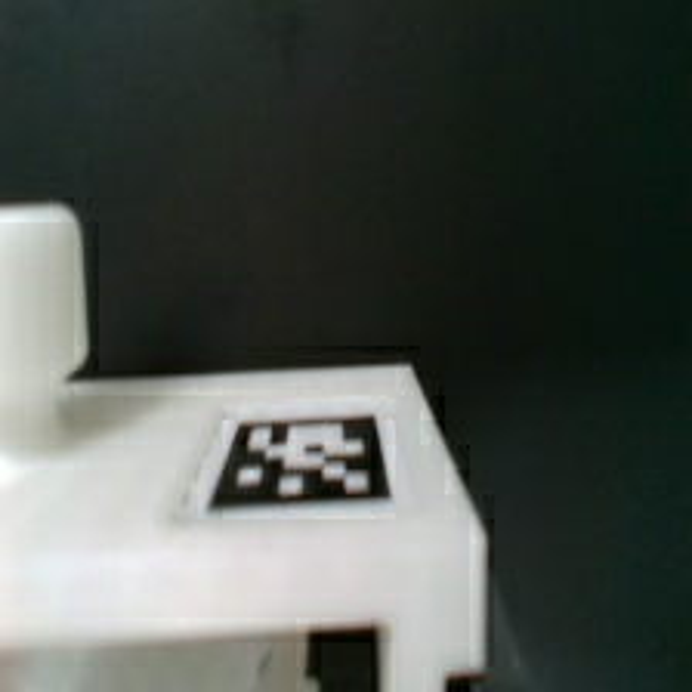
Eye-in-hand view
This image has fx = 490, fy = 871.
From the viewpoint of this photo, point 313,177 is 3.6 in away.
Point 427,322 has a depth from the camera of 3.8 in.
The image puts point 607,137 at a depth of 3.7 in.
